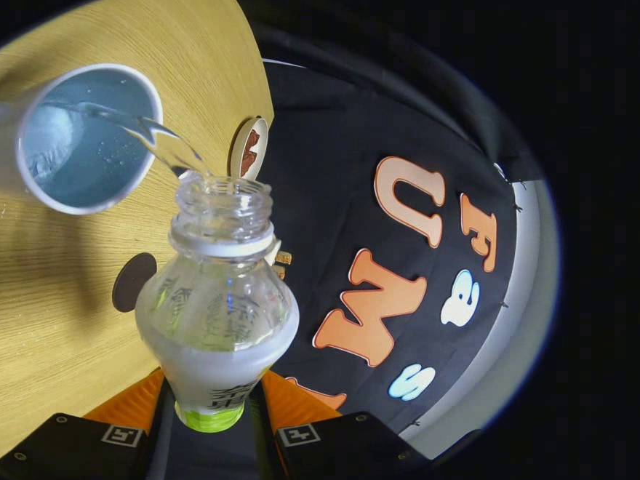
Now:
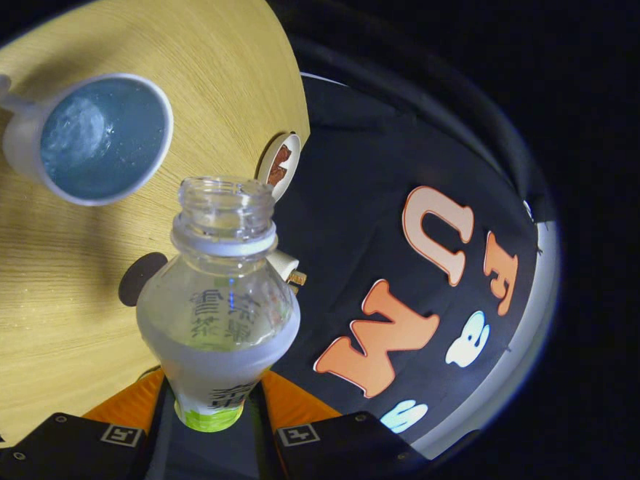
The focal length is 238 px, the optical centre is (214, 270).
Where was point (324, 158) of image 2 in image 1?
[290, 138]
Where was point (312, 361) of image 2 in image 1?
[310, 337]
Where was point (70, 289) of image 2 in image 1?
[65, 305]
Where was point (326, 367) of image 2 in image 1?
[325, 341]
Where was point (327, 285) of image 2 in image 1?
[312, 260]
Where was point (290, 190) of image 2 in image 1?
[262, 172]
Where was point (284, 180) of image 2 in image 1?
[256, 164]
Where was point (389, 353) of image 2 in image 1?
[384, 320]
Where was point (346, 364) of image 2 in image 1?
[344, 335]
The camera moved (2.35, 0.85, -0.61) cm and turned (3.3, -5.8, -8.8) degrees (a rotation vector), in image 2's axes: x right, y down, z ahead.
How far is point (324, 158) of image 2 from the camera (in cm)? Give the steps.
Match in image 1: (290, 138)
Lens distortion: too large to triangulate
Depth ≈ 68.4 cm
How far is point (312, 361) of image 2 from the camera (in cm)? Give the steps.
Match in image 1: (310, 337)
Lens distortion: too large to triangulate
Depth ≈ 63.3 cm
